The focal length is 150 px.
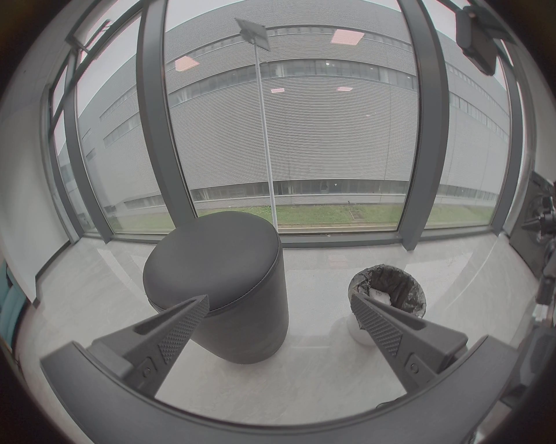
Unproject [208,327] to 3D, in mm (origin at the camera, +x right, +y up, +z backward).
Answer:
(-113, -170, -199)

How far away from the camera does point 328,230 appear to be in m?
0.921

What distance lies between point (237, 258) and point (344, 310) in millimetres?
547

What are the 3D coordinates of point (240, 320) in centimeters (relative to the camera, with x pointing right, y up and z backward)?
(-6.1, -16.0, -21.8)

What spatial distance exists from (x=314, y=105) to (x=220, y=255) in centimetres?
74.1

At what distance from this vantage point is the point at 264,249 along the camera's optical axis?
275mm

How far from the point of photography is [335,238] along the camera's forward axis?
887 mm

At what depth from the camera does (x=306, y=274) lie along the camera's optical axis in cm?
73.5

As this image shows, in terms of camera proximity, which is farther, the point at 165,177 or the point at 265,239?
the point at 165,177

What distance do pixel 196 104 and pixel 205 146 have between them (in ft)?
0.773

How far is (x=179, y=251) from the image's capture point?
27.9 centimetres

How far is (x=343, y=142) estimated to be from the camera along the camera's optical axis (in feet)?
2.160

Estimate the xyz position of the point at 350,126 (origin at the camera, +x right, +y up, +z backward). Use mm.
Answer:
(352, 471, -612)

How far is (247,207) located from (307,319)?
677 mm

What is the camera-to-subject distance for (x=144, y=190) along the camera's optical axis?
2.890 feet

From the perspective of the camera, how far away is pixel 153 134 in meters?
0.540

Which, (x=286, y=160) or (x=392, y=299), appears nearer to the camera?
(x=392, y=299)

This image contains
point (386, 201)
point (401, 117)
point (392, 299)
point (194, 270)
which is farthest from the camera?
point (386, 201)

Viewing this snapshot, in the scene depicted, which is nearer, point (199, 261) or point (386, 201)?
point (199, 261)

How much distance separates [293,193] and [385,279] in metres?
0.610

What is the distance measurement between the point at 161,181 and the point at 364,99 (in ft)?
3.651

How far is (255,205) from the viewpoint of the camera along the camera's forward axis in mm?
887

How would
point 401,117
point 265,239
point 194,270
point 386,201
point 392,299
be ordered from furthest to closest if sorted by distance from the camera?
point 386,201 > point 401,117 > point 392,299 > point 265,239 > point 194,270
